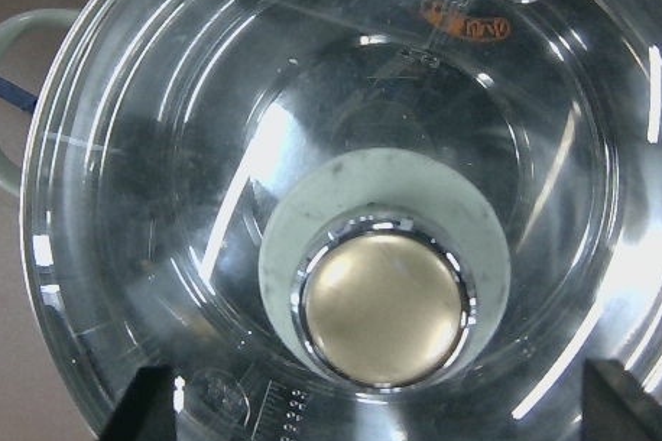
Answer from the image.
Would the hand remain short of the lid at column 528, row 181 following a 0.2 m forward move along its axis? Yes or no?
No.
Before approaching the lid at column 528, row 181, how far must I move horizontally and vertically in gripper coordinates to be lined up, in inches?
The alignment correction needed for the lid at column 528, row 181 in the gripper's frame is 3 in right and 1 in up.
